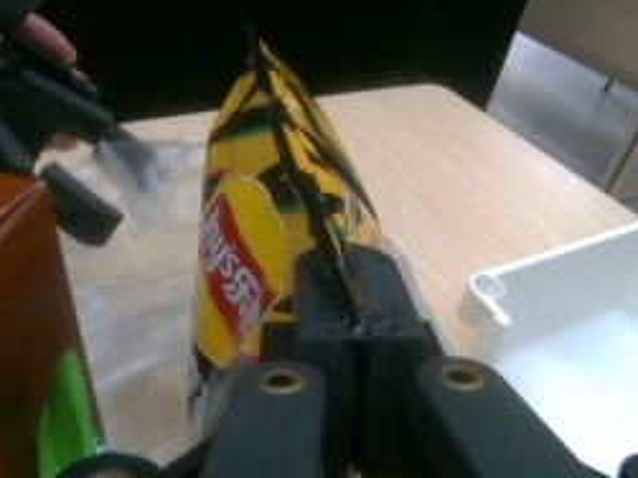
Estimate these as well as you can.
Compared with the surface at column 270, row 433, is the surface at column 613, row 26 farther from the camera? Answer yes or no. yes
closer to camera: the surface at column 428, row 108 or the surface at column 441, row 39? Answer in a sentence. Comparing the surface at column 428, row 108 with the surface at column 441, row 39, the nearer to the camera is the surface at column 428, row 108.
What's the z-distance of the surface at column 402, row 31 from the camera, in cm? Answer in a sentence. The picture puts the surface at column 402, row 31 at a depth of 151 centimeters.
Tell me: the surface at column 608, row 174 or the surface at column 491, row 420, which is nearer the camera? Answer in a sentence. From the camera's viewpoint, the closer of the surface at column 608, row 174 and the surface at column 491, row 420 is the surface at column 491, row 420.
Can you estimate how far the surface at column 441, row 39 is from the surface at column 402, row 31, in cm? Answer in a sentence. The straight-line distance between the surface at column 402, row 31 and the surface at column 441, row 39 is 11 centimeters.
Calculate the distance from the surface at column 613, row 26 to the surface at column 270, row 433. (Unit: cm) Answer in a sentence. distance from the surface at column 613, row 26 to the surface at column 270, row 433 is roughly 193 centimeters
